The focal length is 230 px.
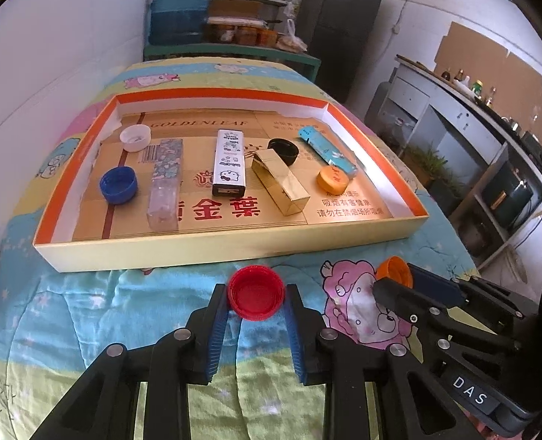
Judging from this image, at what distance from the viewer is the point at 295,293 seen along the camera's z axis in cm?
10.8

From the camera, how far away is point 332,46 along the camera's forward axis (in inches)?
62.38

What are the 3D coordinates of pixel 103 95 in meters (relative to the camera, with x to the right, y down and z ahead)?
(-0.300, -0.235, 0.287)

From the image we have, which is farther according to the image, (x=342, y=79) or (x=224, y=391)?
(x=342, y=79)

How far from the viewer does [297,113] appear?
306mm

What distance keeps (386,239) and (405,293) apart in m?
0.071

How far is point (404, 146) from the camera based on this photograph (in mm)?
1209

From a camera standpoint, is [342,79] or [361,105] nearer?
[342,79]

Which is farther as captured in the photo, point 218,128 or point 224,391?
point 218,128

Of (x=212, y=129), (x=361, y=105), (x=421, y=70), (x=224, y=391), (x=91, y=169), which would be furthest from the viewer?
(x=361, y=105)

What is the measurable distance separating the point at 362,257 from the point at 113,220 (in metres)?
0.188

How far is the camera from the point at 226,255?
131 millimetres

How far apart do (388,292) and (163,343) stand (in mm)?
129

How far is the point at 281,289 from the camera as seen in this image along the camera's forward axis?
11.9cm

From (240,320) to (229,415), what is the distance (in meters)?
0.056

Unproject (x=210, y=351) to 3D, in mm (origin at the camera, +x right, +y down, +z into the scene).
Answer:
(-21, 47, 70)

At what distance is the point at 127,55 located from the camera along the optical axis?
0.450 m

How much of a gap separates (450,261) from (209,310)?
253 millimetres

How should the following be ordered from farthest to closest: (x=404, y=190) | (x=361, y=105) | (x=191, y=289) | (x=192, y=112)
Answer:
(x=361, y=105), (x=192, y=112), (x=404, y=190), (x=191, y=289)

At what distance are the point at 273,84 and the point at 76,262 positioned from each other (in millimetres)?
464

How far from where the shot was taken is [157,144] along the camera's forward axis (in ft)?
0.630

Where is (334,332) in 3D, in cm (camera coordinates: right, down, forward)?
(2.5, 4.2, 7.7)

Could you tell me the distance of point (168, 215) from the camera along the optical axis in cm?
13.3
